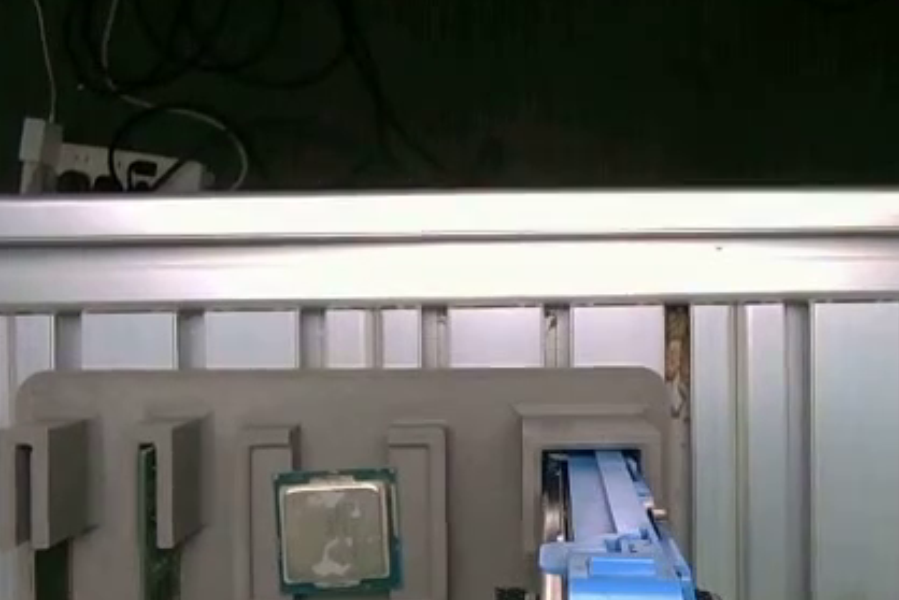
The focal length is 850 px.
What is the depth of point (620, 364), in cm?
27.9
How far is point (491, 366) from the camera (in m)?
0.276
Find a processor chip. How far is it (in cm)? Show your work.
Position in the image: (336, 538)
Opposite edges: (334, 472), (340, 592)
Span in the image = sqrt((340 - 334)^2 + (592 - 472)^2) = 120 px
Actual span: about 3.7 cm
Depth = focal length * actual span / span in the image = 850 * 3.7 / 120 = 26.2 cm
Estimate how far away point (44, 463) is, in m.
0.243
